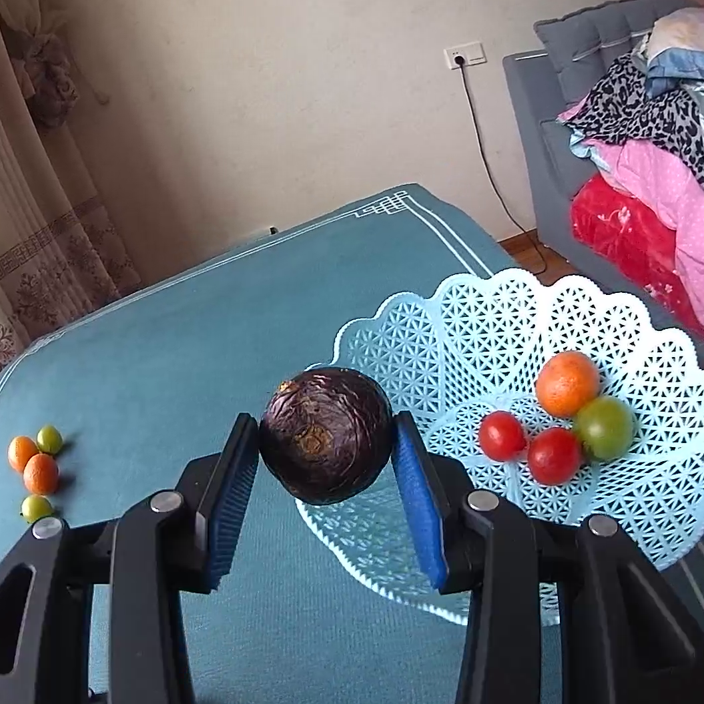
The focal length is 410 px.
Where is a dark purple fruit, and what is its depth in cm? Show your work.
Location: (325, 436)
Edges: (261, 438), (392, 434)
Apparent span = sqrt((392 - 261)**2 + (438 - 434)**2) = 131 px
True span ~ 3.7 cm
Distance = focal length * true span / apparent span = 410 * 3.7 / 131 = 11.6 cm
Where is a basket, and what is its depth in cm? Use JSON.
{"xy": [656, 479], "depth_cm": 13.4}
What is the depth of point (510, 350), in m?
0.244
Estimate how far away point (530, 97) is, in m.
1.306
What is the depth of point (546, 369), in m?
0.204
